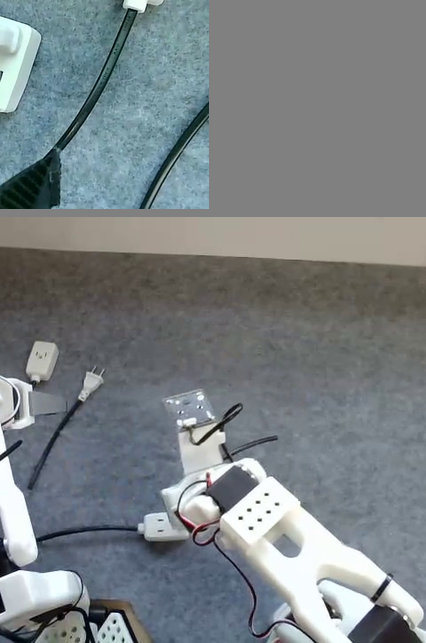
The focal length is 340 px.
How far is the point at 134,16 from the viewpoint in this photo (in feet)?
0.581

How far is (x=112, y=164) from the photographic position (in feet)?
0.606

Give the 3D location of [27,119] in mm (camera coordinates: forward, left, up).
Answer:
(188, 44, -9)

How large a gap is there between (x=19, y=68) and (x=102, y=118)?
5.2 cm

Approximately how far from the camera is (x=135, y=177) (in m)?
0.184

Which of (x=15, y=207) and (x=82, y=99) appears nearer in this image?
(x=15, y=207)

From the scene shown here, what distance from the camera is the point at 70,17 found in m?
0.188

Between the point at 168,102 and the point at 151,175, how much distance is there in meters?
0.040

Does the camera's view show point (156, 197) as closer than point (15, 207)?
No

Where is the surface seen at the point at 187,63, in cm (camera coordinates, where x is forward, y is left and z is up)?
(18.4, -4.4, 2.2)

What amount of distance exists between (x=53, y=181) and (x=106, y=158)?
0.069 metres

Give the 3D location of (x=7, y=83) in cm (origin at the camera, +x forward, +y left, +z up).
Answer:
(17.3, 5.0, 1.1)

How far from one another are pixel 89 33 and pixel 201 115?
0.244 feet

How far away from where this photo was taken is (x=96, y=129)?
18.6cm

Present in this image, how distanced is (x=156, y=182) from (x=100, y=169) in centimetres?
3.1

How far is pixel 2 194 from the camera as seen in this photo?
0.100 m

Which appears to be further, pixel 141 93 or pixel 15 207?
pixel 141 93

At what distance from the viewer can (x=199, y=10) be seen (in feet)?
0.605

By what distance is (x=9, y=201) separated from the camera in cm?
9.9

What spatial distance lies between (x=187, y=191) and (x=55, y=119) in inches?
3.19

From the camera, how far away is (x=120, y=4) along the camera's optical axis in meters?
0.186
